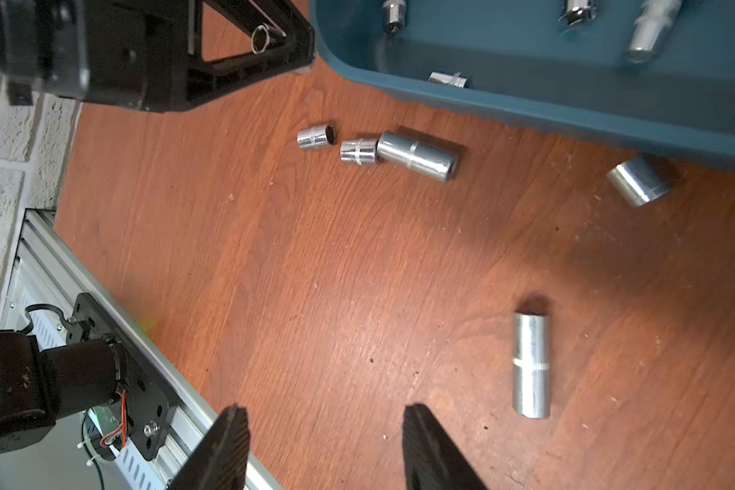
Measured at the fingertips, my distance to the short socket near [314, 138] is 190 millimetres.
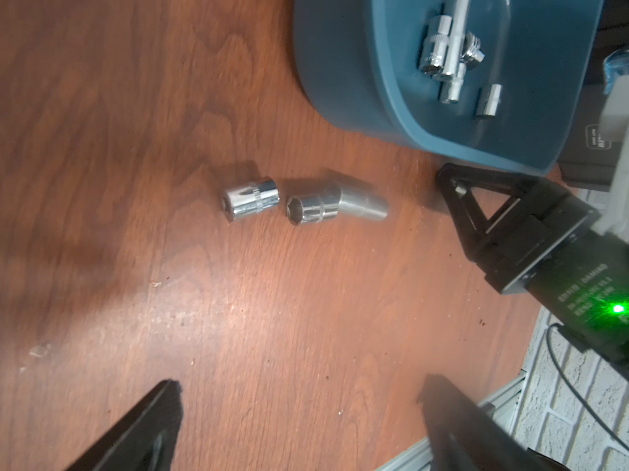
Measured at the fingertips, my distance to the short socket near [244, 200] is 75 millimetres.
